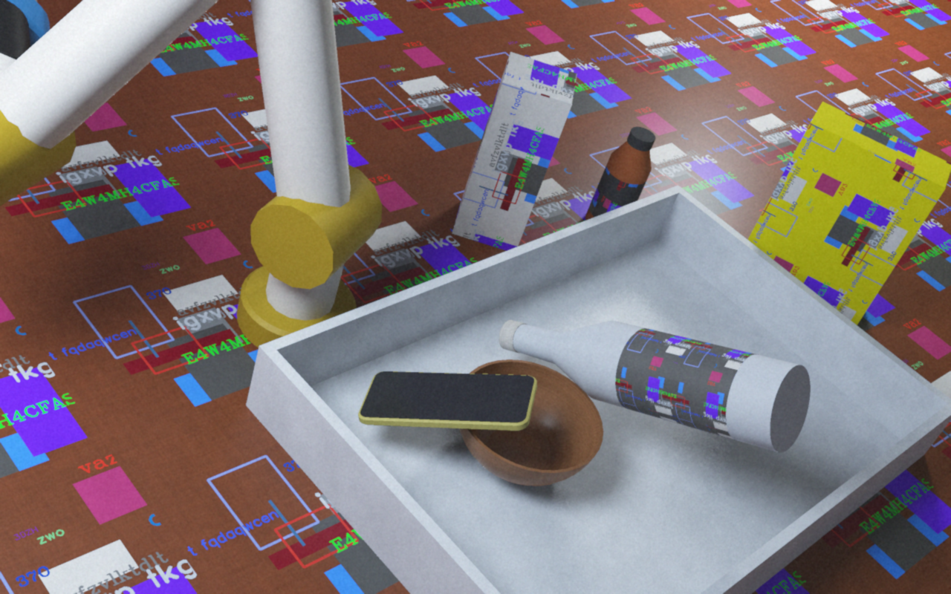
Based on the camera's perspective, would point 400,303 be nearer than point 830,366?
Yes

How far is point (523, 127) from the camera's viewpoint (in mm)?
1251

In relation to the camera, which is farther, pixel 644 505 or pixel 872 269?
pixel 872 269

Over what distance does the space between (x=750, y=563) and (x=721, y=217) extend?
63.4 cm

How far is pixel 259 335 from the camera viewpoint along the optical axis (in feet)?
3.665

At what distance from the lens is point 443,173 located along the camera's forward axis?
1434 mm

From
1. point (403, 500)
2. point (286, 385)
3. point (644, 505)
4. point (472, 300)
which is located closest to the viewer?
point (403, 500)

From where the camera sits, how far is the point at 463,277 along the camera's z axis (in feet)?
3.853

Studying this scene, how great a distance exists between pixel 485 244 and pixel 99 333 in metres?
0.449

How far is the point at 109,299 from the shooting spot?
1.125 m

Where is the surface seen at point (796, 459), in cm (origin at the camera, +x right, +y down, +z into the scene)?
(32.6, 16.5, 121.7)

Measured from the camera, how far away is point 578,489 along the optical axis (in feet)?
3.618

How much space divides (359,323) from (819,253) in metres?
0.593

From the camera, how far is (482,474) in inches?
42.71

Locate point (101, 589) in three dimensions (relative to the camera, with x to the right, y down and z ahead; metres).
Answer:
(-0.280, 0.219, 0.897)

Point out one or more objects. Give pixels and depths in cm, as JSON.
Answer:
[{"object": "bottle", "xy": [676, 379], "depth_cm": 103.2}, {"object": "phone", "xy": [449, 400], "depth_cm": 105.2}]

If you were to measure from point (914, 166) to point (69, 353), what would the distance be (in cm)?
89.4

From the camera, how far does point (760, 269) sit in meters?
1.352
